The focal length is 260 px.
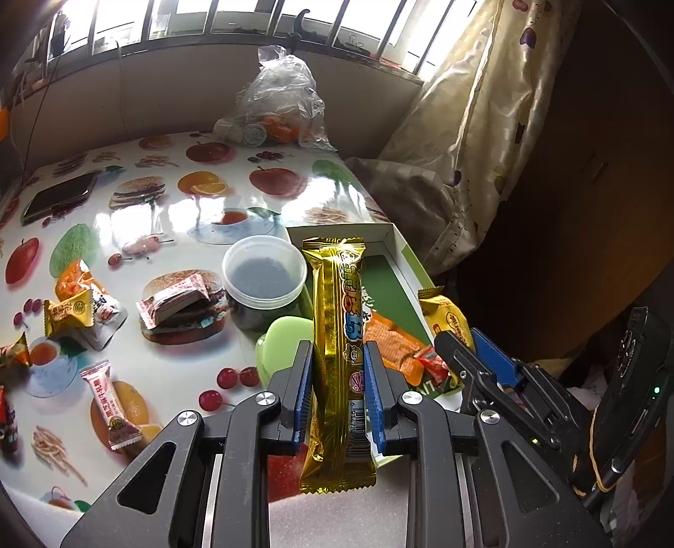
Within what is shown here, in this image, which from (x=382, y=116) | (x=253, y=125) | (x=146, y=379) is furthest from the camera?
(x=382, y=116)

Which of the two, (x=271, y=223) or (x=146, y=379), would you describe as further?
(x=271, y=223)

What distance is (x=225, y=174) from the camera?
359 mm

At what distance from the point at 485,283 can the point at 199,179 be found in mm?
951

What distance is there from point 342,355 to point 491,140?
667 millimetres

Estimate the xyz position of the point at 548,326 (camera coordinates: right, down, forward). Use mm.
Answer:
(745, 152, 667)

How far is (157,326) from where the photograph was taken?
0.658 ft

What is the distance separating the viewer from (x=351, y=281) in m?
0.125

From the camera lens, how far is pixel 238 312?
0.223 m

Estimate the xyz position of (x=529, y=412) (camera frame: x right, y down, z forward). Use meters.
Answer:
(0.136, 0.090, 0.126)

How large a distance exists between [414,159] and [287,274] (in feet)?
2.081

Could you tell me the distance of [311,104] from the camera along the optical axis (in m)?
0.374

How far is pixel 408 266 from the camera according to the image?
0.317 m

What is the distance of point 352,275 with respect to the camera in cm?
12.7

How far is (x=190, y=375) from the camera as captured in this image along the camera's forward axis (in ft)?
0.614

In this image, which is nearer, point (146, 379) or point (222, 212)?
point (146, 379)

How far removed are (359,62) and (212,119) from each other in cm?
38.2
